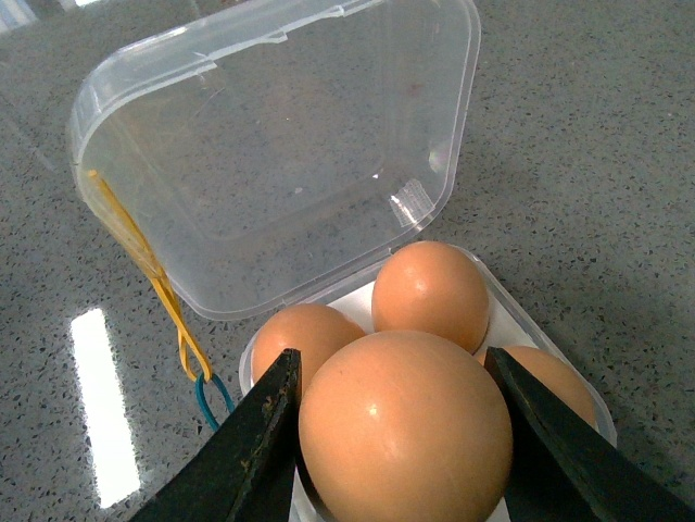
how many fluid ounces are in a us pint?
there are 16 us fluid ounces in a us pint.
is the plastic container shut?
no, it's open.
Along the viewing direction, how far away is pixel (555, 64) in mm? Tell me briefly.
Somewhere near 302 millimeters.
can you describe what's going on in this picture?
a black gripper is holding a round, orange-brown egg-like object over an open clear plastic container. more of the same objects sit in the container, and yellow and teal bands hang from its lid. it's all on a speckled grey surface.
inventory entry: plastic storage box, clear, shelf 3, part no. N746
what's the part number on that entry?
part no. N746
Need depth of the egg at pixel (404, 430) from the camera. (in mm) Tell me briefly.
Depth: 68 millimeters.
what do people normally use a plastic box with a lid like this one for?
it's normally used for storing or carrying food or other small items.
